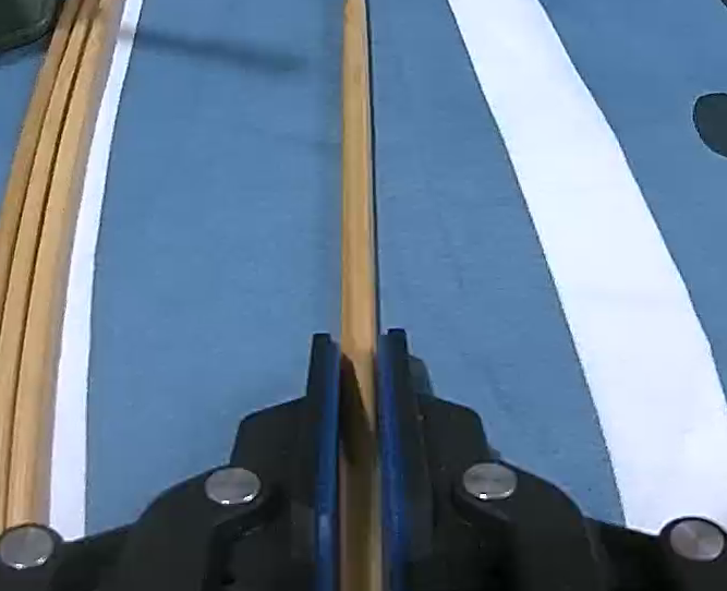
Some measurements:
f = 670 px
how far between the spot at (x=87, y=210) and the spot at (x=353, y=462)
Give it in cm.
9.8 centimeters
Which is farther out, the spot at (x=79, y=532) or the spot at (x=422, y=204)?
the spot at (x=422, y=204)
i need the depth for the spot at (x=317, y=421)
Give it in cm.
9.3 centimeters
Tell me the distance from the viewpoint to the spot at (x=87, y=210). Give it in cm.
16.4 centimeters
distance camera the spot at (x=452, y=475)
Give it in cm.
8.2 centimeters
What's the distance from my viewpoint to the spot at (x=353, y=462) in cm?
11.9 centimeters
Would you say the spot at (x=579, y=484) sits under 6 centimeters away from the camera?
no
